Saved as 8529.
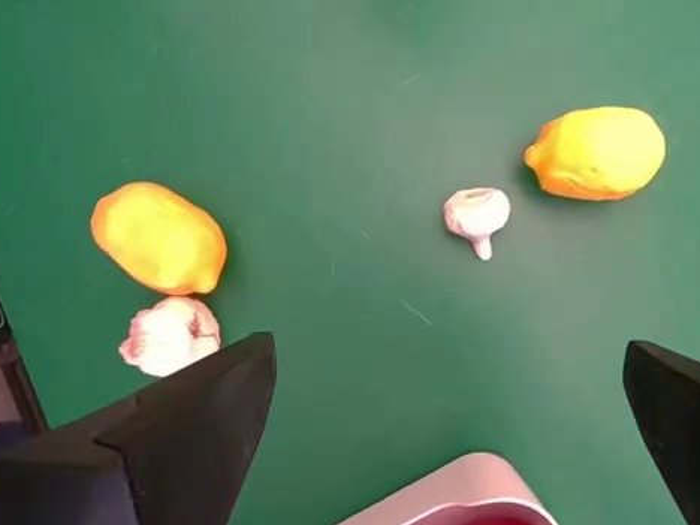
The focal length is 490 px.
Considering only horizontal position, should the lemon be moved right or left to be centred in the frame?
left
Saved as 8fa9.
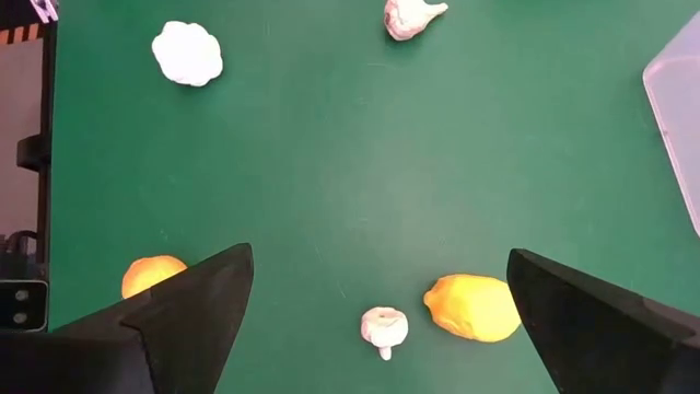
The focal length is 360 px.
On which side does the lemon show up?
right
